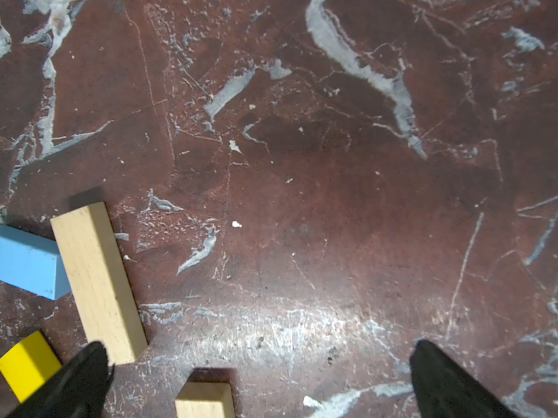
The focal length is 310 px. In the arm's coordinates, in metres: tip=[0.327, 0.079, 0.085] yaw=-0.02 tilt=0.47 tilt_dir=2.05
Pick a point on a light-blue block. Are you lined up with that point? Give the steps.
Light-blue block: at (22, 260)
Where the gripper would land: (292, 273)
Offset right in the image ~ -0.166 m
Offset up in the image ~ -0.002 m
Image right, in the arm's axes = (cos(yaw), sin(yaw)) = (cos(-0.02), sin(-0.02)) = (1.000, -0.020)
Image up, in the arm's axes = (-sin(yaw), cos(yaw)) = (0.020, 1.000)
Move = offset right * image right + offset up * image up = -0.166 * (1.000, -0.020) + (-0.002) * (0.020, 1.000) = (-0.166, 0.001) m
New position = tip + move = (0.327, 0.079) + (-0.166, 0.001) = (0.161, 0.080) m
Distance to move = sqrt((-0.166)**2 + 0.001**2) = 0.166 m
Lined up (within 0.02 m)? 0.166 >= 0.02, so no
